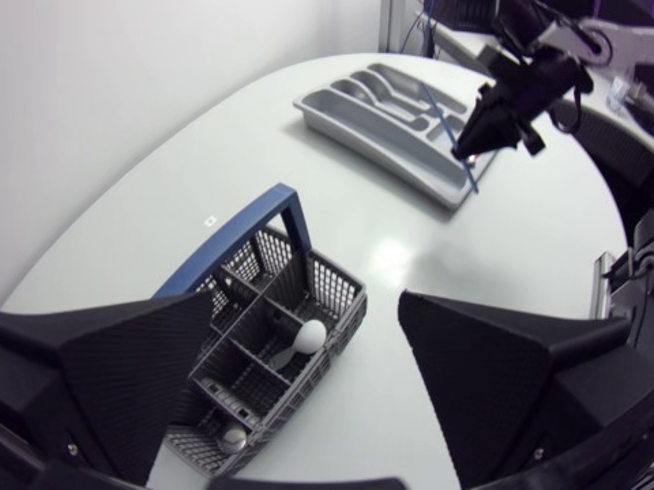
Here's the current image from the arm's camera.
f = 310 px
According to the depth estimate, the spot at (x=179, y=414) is 236 millimeters from the camera.
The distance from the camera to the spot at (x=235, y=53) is 627 millimeters.
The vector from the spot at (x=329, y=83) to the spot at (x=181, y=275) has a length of 552 millimeters.
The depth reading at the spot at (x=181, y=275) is 167 millimeters.
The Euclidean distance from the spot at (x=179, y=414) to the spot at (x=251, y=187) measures 370 millimeters.
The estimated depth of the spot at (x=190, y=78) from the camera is 565 millimeters.
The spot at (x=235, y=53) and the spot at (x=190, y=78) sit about 142 millimeters from each other.
